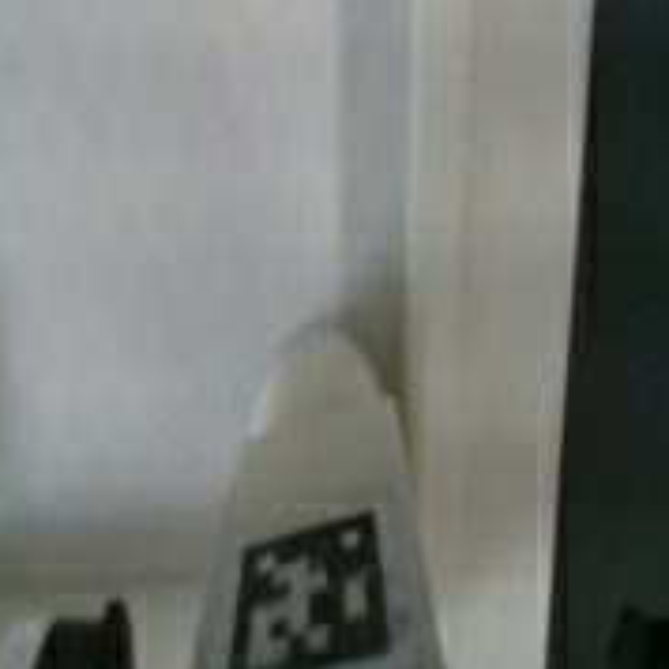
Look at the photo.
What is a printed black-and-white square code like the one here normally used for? It's normally used as a visual marker so a camera can identify or track the thing it's attached to.
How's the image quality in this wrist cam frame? It's soft and blurry, with dull, muted lighting.
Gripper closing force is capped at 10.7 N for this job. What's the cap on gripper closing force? 10.7 N
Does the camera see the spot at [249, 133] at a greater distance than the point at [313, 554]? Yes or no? yes
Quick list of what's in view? A pale rounded-tip piece with a black-and-white square marker, a whitish flat surface with a raised cream edge, a dark area on the right, and dark bits at the bottom corners.
